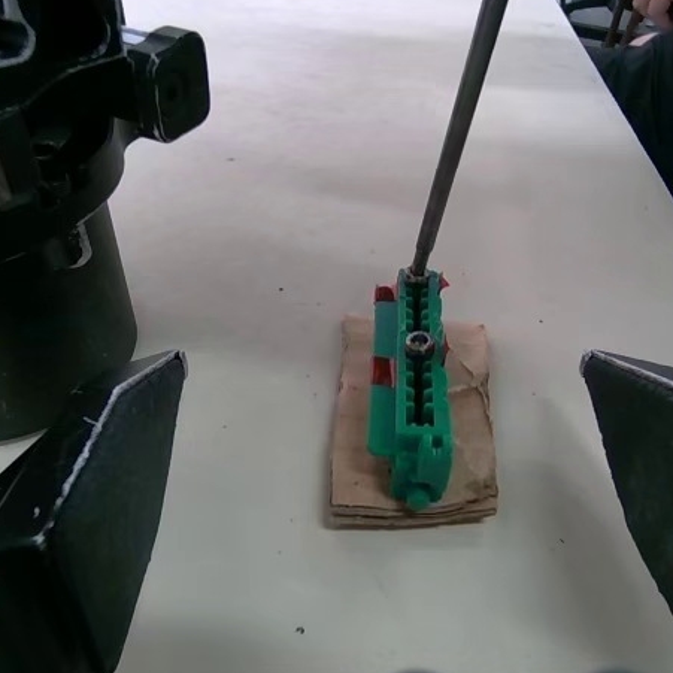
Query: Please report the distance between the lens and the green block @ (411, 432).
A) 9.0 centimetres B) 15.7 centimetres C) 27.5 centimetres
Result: A)
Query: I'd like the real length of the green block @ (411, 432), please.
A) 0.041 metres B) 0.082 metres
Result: A)
